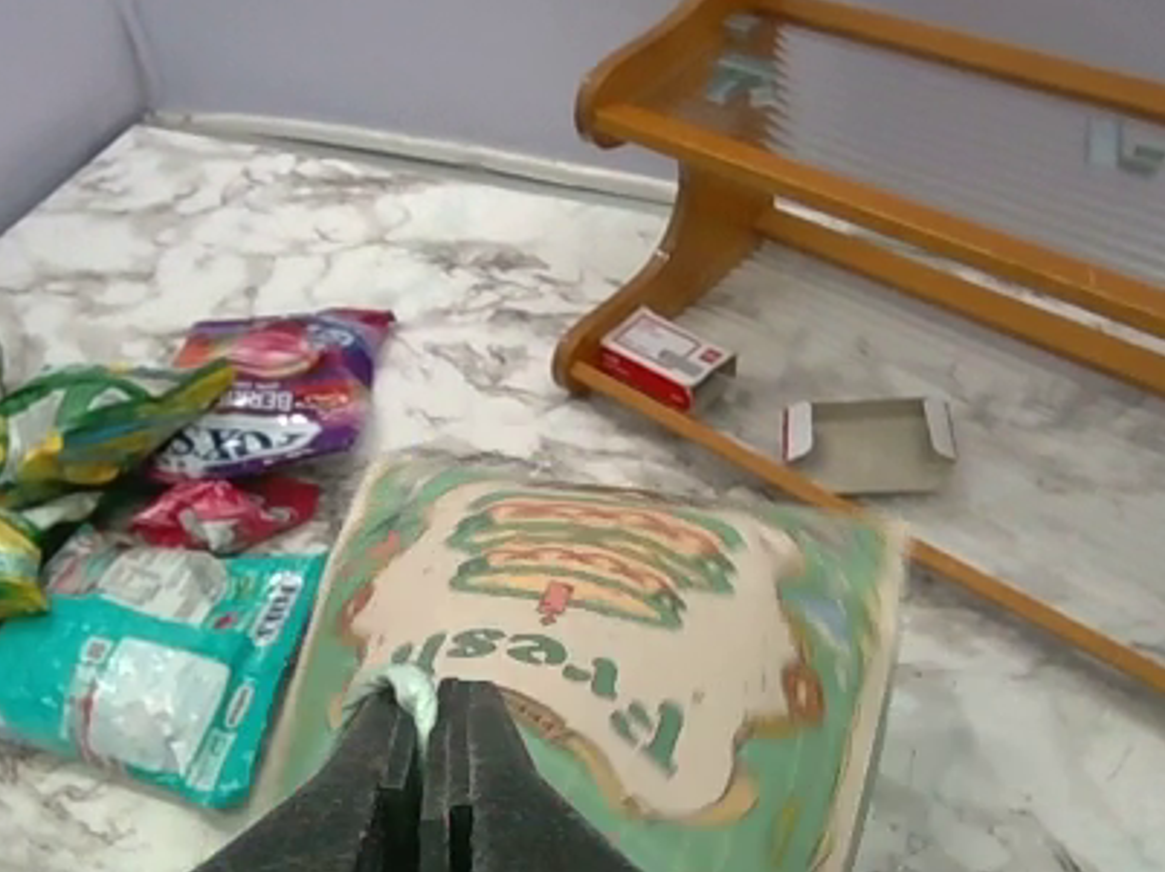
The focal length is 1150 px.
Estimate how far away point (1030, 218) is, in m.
0.458
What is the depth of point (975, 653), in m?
0.505
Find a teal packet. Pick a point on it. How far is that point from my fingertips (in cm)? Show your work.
Where the fingertips would meet: pixel (433, 699), depth ~ 14.9 cm
Teal packet: pixel (155, 661), depth ~ 53.2 cm
Forward = object depth - fingertip depth = 53.2 - 14.9 = 38.3 cm
Right of the fingertips ~ -14.8 cm
Down from the fingertips ~ 3.0 cm
Straight-line distance = sqrt(forward**2 + right**2 + down**2) = sqrt(38.3**2 + (-14.8)**2 + 3.0**2) = 41.2 cm
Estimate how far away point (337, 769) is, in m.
0.108
